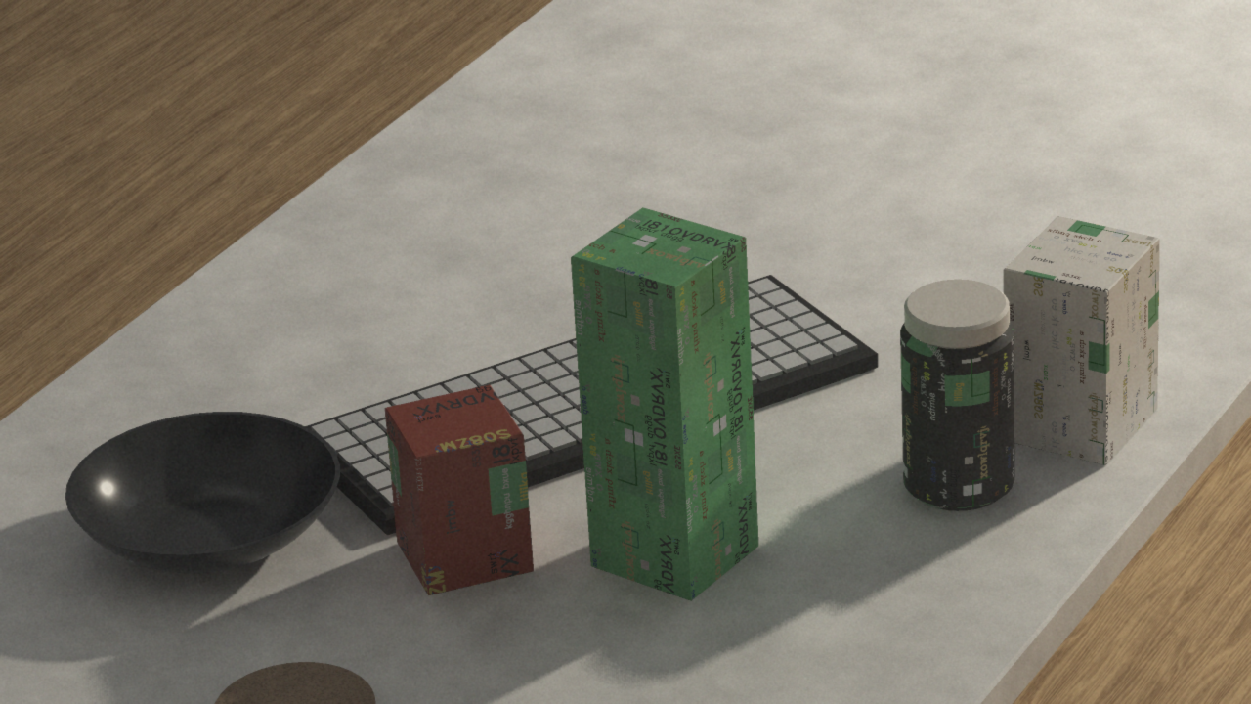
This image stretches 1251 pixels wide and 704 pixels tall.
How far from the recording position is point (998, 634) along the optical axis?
2388 mm

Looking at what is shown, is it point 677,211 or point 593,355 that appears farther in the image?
point 677,211

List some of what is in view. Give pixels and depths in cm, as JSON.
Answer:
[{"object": "bowl", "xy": [203, 490], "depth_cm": 256.5}]

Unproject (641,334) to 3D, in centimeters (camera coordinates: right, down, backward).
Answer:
(0.9, -1.0, -236.3)

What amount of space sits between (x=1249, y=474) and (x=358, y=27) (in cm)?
136.2

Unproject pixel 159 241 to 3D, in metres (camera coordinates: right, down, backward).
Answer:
(-0.478, -0.114, -4.227)

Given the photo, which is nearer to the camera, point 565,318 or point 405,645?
point 405,645

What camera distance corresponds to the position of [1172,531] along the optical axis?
11.954ft

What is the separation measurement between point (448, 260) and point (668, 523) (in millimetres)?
463

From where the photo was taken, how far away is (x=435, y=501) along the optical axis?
7.958 feet

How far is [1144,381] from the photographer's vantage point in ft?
8.437

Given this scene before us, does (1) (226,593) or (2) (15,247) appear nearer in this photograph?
(1) (226,593)

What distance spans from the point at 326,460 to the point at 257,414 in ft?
0.230

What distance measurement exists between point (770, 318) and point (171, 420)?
40.3 centimetres

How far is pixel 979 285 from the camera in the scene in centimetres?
248.6

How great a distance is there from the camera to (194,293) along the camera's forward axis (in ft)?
9.191

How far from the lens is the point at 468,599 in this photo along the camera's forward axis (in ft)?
8.037

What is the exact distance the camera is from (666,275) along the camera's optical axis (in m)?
2.344
